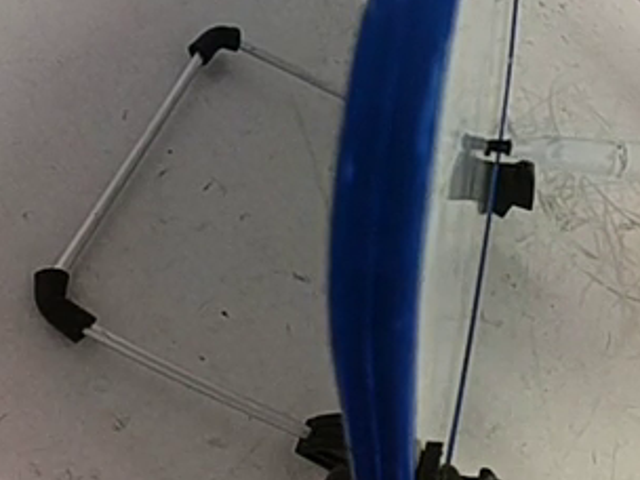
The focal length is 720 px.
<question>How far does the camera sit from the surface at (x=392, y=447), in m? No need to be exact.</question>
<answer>0.06 meters.</answer>
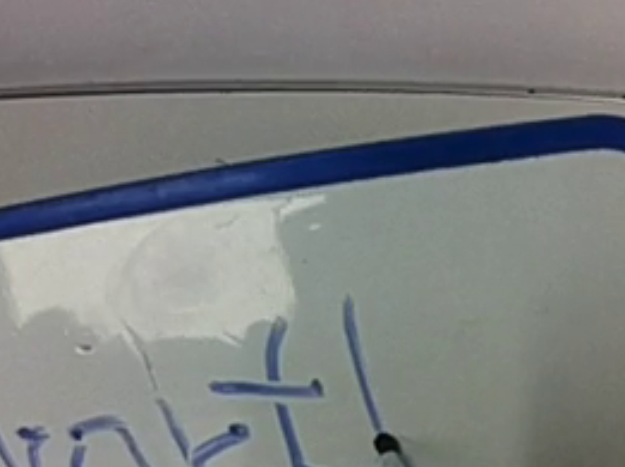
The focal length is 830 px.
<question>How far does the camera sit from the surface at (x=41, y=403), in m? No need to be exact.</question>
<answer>0.14 meters.</answer>
